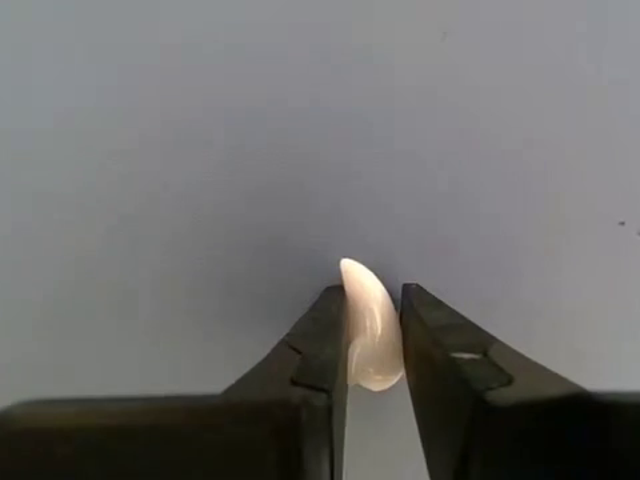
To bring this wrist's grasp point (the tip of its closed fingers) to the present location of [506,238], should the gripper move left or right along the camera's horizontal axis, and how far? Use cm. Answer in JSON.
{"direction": "right", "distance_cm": 3.4}

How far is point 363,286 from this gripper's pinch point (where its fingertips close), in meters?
0.01

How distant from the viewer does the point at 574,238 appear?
0.363ft

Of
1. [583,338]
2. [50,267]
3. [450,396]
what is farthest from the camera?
[583,338]

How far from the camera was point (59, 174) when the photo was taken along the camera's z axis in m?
0.09

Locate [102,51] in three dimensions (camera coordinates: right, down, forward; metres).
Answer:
(-0.045, -0.039, 0.089)

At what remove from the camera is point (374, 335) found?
0.338 ft

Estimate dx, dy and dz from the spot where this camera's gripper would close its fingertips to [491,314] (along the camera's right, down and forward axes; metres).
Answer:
(0.031, 0.001, 0.002)

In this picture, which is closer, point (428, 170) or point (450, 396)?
point (450, 396)

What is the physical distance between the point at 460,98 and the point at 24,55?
0.09 metres

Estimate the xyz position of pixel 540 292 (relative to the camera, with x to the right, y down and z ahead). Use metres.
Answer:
(0.058, 0.014, 0.112)

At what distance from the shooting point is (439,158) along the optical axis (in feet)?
0.34

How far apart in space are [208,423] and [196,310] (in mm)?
69

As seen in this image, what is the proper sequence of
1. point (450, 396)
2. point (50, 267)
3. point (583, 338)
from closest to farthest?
point (450, 396)
point (50, 267)
point (583, 338)

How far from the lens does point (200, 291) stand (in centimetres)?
10.0

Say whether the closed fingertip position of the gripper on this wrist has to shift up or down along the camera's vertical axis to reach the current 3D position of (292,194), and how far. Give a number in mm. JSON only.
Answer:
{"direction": "up", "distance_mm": 29}

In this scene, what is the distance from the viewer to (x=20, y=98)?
8.8cm

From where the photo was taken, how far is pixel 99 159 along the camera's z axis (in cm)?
9.2

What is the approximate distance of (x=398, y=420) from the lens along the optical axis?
11.1cm

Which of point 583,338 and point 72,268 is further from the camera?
point 583,338

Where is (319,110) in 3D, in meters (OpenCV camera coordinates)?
(0.000, -0.029, 0.097)

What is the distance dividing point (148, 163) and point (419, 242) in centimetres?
6.4

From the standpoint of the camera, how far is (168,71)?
9.1 cm

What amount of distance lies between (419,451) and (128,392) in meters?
0.07

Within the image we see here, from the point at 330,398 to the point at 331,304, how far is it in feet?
0.11

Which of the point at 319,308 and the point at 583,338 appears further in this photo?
the point at 583,338
